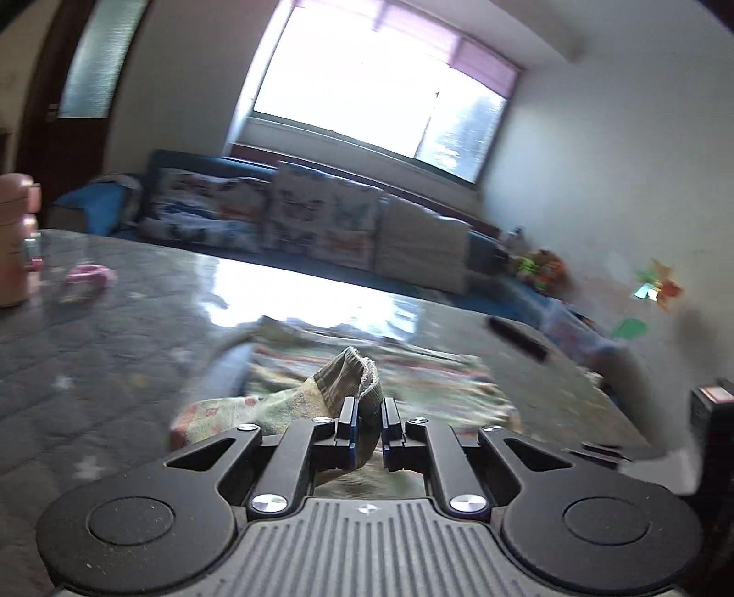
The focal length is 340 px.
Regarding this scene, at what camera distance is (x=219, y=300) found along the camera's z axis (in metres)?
0.433

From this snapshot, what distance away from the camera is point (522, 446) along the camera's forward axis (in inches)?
3.29

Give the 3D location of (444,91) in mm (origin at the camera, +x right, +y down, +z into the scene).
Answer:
(645, -2008, 2417)

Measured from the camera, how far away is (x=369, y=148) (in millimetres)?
2481

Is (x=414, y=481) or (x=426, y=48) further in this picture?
(x=426, y=48)

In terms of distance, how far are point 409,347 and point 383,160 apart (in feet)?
7.865

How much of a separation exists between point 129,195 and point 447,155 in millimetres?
2540

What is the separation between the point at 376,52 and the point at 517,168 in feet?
4.984

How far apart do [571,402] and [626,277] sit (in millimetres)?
1499

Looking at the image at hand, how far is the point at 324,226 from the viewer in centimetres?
174.3

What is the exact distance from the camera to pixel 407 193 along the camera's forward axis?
242.5 centimetres

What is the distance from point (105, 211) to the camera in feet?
3.420

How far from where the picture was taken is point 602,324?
1626mm

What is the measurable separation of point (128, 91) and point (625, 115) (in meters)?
3.060

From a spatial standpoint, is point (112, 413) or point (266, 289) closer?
point (112, 413)

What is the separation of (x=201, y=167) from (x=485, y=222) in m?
2.106

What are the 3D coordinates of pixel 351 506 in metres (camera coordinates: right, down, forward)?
(-0.004, 0.036, 0.059)

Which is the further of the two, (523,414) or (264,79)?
(264,79)

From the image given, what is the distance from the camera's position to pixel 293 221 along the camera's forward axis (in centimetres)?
169.2

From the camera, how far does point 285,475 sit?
2.76 inches

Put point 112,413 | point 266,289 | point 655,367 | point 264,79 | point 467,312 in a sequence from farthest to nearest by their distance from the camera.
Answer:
point 264,79 > point 655,367 > point 467,312 > point 266,289 > point 112,413

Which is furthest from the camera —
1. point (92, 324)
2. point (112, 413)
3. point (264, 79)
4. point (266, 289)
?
point (264, 79)

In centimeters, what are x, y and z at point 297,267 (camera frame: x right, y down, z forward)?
(-34.5, -25.5, 157.8)
